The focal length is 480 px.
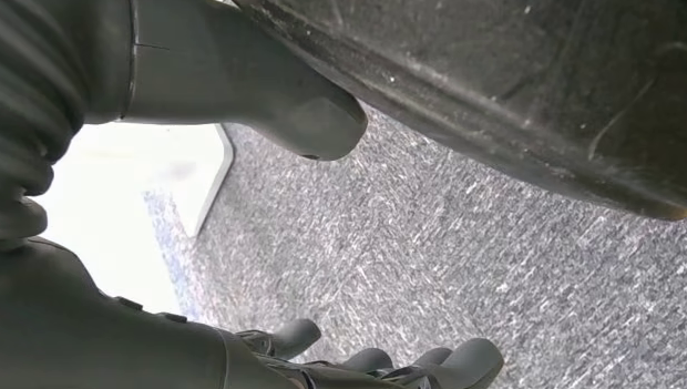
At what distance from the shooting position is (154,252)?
1.695 m

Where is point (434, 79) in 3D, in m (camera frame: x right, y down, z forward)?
(0.011, -0.013, 0.055)

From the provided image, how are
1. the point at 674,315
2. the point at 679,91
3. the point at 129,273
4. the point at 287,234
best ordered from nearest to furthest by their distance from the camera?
the point at 679,91
the point at 674,315
the point at 287,234
the point at 129,273

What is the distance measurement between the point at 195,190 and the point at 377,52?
1.575m

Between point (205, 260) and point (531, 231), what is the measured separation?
40.42 inches

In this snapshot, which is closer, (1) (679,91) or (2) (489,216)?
(1) (679,91)

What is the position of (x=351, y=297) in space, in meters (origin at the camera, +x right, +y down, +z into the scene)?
(0.019, 0.219, 1.003)

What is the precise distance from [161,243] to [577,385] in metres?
1.434

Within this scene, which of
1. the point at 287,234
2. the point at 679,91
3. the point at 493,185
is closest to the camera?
the point at 679,91

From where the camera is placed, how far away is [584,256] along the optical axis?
680 millimetres

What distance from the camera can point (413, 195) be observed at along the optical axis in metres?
0.925

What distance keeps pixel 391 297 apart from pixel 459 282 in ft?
0.519

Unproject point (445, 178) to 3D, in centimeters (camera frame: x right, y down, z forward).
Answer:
(19.1, -2.8, 87.7)

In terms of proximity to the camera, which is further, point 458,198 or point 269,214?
point 269,214

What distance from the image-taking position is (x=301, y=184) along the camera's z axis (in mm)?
1180

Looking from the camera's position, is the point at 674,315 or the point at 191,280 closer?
the point at 674,315

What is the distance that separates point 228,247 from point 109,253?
2.333ft

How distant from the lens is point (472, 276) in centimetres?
80.6

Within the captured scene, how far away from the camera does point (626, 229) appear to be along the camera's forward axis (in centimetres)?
64.5

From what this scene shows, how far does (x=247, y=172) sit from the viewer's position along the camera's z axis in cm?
136.4

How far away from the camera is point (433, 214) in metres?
0.884

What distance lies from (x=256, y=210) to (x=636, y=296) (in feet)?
3.069

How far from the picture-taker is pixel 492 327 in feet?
2.511
